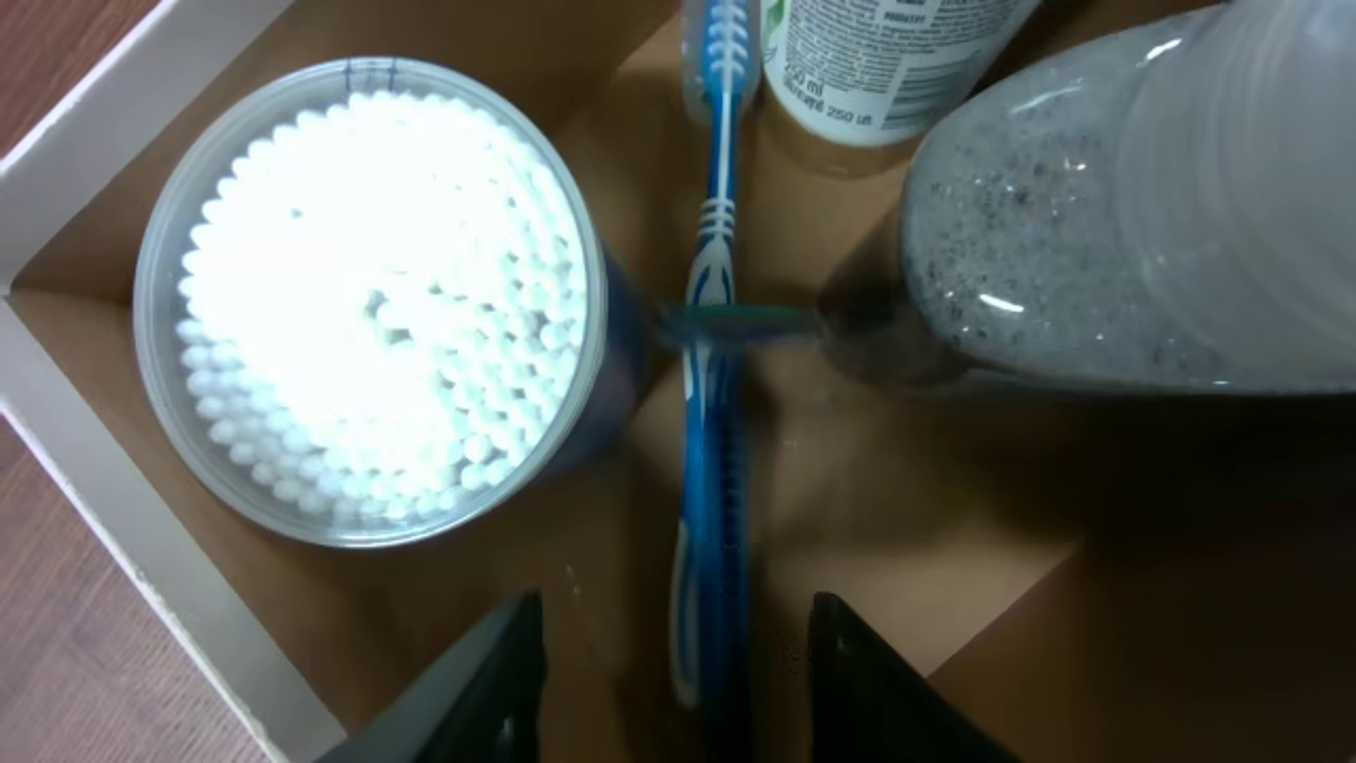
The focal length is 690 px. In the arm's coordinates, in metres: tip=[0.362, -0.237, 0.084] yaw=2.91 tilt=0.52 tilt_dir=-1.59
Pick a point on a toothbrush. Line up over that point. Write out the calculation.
Toothbrush: pixel (708, 611)
Going straight down, the gripper lands at: (714, 531)
Gap right in the picture ≈ -0.001 m
Gap up in the picture ≈ -0.020 m
Picture right, in the arm's axes = (cos(yaw), sin(yaw)) = (cos(2.91), sin(2.91)) = (-0.973, 0.230)
Picture up, in the arm's axes = (-sin(yaw), cos(yaw)) = (-0.230, -0.973)
Move = gap right × picture right + gap up × picture up = -0.001 × (-0.973, 0.230) + (-0.020) × (-0.230, -0.973) = (0.006, 0.019) m
Goal = tip + move = (0.362, -0.237) + (0.006, 0.019) = (0.368, -0.218) m
Length of the move = √(0.006² + 0.019²) = 0.01992 m
Lined up before moving (within 0.02 m)? 0.01992 < 0.02, so yes
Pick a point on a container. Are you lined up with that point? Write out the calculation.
Container: pixel (157, 297)
Going straight down, the gripper lands at: (714, 531)
Gap right in the picture ≈ -0.092 m
Gap up in the picture ≈ 0.048 m
Picture right, in the arm's axes = (cos(yaw), sin(yaw)) = (cos(2.91), sin(2.91)) = (-0.973, 0.230)
Picture up, in the arm's axes = (-sin(yaw), cos(yaw)) = (-0.230, -0.973)
Move = gap right × picture right + gap up × picture up = -0.092 × (-0.973, 0.230) + 0.048 × (-0.230, -0.973) = (0.078, -0.068) m
Goal = tip + move = (0.362, -0.237) + (0.078, -0.068) = (0.440, -0.305) m
Length of the move = √(0.078² + (-0.068)²) = 0.103 m
Lined up (within 0.02 m)? 0.103 ≥ 0.02, so no
